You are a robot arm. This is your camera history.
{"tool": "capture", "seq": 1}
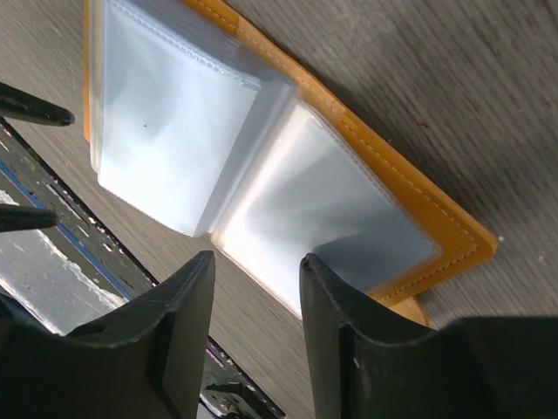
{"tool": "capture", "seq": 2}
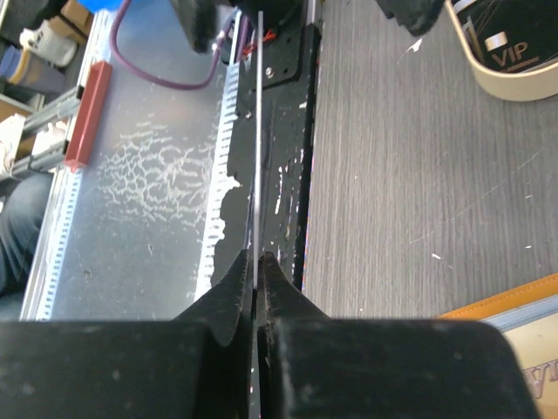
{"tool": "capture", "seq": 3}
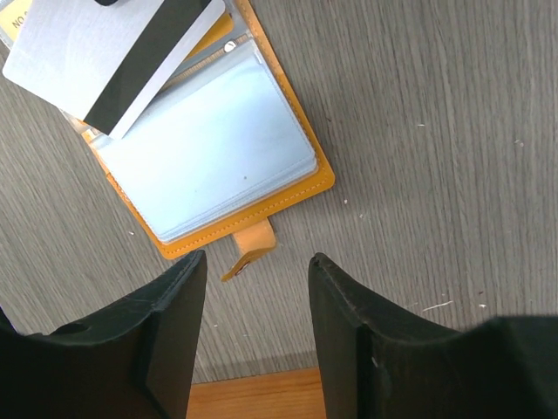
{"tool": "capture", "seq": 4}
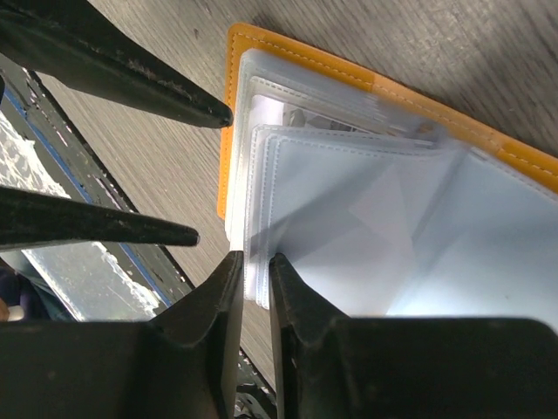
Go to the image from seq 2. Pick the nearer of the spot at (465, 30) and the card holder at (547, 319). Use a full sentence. The nearer to the camera, of the spot at (465, 30) and the card holder at (547, 319), is the card holder at (547, 319).
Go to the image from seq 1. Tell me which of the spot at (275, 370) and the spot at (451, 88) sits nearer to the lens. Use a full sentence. The nearer to the camera, of the spot at (275, 370) and the spot at (451, 88), is the spot at (451, 88).
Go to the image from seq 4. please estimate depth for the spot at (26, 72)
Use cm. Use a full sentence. The picture puts the spot at (26, 72) at a depth of 28.8 centimetres.
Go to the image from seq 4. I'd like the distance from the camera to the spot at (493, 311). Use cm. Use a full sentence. Measured from the camera, the spot at (493, 311) is 12.6 centimetres away.
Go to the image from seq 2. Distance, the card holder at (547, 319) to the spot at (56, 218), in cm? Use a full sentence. The card holder at (547, 319) and the spot at (56, 218) are 72.7 centimetres apart.
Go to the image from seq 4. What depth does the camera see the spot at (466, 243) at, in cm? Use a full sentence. The estimated depth of the spot at (466, 243) from the camera is 12.1 centimetres.
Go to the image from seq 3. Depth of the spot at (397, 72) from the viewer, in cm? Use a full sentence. The camera is separated from the spot at (397, 72) by 17.4 centimetres.
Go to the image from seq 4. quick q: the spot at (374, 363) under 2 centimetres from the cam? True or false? False
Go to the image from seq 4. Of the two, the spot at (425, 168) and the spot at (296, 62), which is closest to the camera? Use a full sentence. Between the spot at (425, 168) and the spot at (296, 62), the one more in the foreground is the spot at (425, 168).
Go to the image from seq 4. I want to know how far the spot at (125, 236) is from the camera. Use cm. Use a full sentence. The camera is separated from the spot at (125, 236) by 10.0 centimetres.
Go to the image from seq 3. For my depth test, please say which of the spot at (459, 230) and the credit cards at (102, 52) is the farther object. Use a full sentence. As for the spot at (459, 230) and the credit cards at (102, 52), the farther away is the spot at (459, 230).
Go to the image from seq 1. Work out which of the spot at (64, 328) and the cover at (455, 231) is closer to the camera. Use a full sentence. The spot at (64, 328) and the cover at (455, 231) differ in depth, and the closer of them is the cover at (455, 231).
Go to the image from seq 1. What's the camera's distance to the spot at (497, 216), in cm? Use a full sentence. The spot at (497, 216) has a depth from the camera of 11.3 centimetres.
